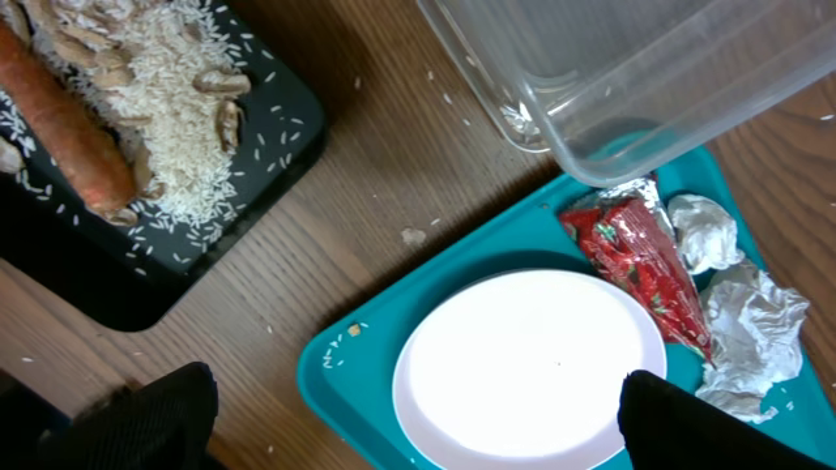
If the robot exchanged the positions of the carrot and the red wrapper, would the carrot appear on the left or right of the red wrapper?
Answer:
Right
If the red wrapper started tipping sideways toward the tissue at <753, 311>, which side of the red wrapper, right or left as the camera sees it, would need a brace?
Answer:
Right
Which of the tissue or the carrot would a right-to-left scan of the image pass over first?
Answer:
The tissue
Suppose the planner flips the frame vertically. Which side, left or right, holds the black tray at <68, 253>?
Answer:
Left
